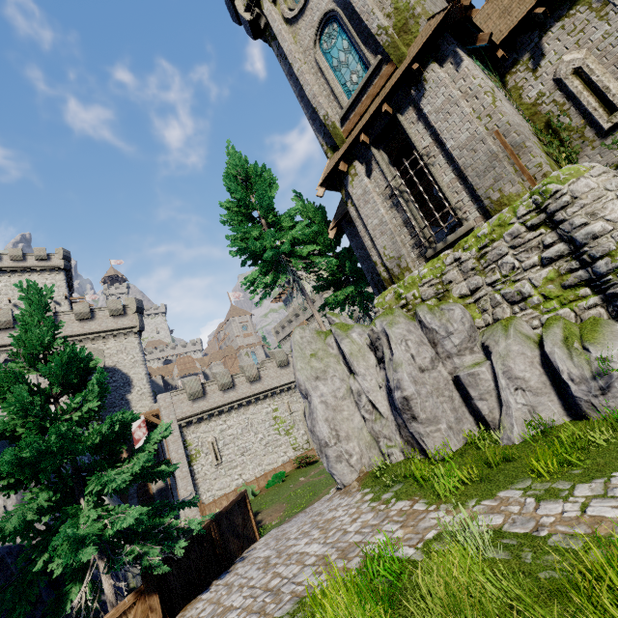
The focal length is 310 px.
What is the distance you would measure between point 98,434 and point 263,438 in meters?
24.4

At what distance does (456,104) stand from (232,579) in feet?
46.9

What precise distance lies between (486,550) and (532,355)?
4.88 metres

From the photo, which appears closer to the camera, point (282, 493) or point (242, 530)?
point (242, 530)

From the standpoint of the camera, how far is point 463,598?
9.49 feet

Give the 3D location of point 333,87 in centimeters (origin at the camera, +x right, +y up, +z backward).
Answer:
(103, 927, -1293)

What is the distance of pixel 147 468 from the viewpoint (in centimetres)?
883

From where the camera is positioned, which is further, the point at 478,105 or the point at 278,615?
the point at 478,105

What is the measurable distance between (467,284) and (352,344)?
14.5 feet

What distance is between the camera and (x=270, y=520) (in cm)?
1858

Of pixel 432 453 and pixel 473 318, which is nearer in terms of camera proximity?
pixel 432 453

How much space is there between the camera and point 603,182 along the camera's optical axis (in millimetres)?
6664

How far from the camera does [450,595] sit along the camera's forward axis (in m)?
3.04

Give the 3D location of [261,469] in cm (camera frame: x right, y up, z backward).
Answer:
(-458, -1541, -2961)

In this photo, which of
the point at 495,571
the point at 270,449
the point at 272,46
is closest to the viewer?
the point at 495,571

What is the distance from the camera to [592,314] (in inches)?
265

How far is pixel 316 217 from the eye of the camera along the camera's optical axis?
20.8 m

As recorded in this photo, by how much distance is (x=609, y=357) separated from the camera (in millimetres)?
5684

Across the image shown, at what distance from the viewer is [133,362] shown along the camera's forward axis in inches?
1318

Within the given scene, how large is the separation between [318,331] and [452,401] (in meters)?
7.34

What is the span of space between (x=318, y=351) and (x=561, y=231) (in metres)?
8.88

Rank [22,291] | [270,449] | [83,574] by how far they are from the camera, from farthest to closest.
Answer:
[270,449] → [22,291] → [83,574]

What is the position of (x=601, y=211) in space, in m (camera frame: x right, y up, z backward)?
(6.15, 2.04, -6.51)
